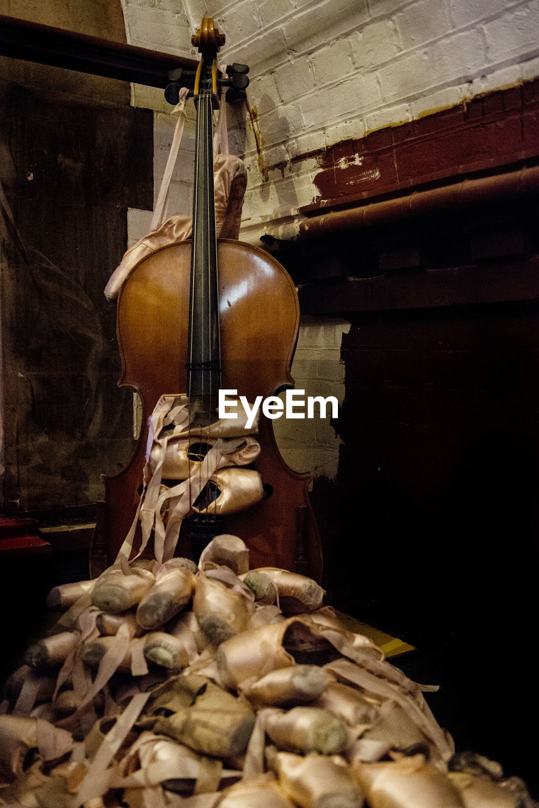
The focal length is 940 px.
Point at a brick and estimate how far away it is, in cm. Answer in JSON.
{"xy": [340, 100], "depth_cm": 222.5}
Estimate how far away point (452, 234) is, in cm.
195.5
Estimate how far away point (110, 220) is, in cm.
246.1
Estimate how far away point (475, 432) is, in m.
1.984
